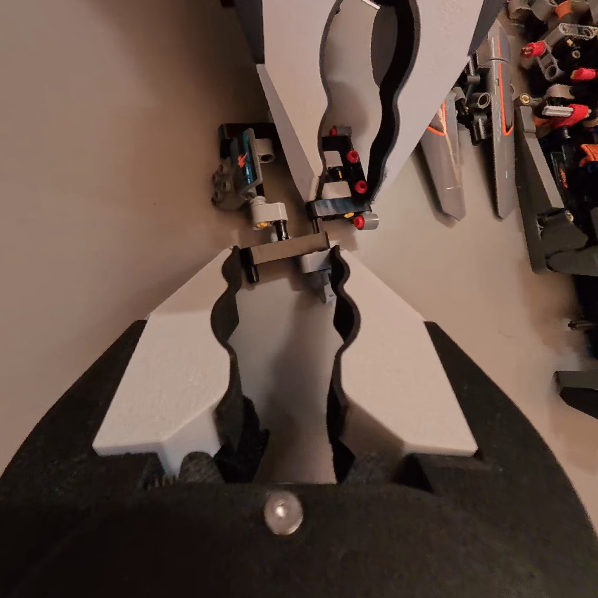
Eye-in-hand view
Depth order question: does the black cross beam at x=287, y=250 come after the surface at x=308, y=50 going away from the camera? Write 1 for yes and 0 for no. 1
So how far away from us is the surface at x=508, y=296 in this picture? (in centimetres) About 18.3 centimetres.
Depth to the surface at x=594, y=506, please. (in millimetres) About 176 millimetres.
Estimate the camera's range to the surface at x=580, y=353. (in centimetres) About 18.7 centimetres.
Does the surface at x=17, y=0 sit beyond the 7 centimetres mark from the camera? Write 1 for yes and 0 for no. 1
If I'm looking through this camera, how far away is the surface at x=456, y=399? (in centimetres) About 7.4 centimetres.
